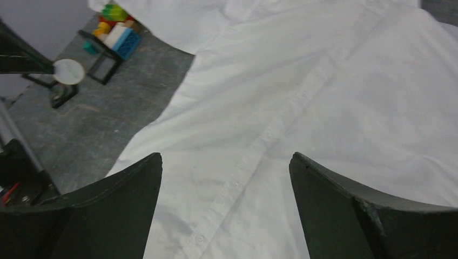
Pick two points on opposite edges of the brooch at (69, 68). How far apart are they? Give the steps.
Physical size ≈ 3.9 cm
Opposite edges: (69, 59), (69, 84)
Apparent size = 84 − 59 = 25 px
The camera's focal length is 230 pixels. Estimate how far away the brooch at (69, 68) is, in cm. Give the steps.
Depth = focal length × physical size / apparent size = 230 × 3.9 / 25 = 35.9 cm
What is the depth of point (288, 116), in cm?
35.0
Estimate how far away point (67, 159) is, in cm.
47.9
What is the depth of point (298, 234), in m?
0.29
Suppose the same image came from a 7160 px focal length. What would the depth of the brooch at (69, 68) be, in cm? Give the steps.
Depth = focal length × physical size / apparent size = 7160 × 3.9 / 25 = 1117.0 cm
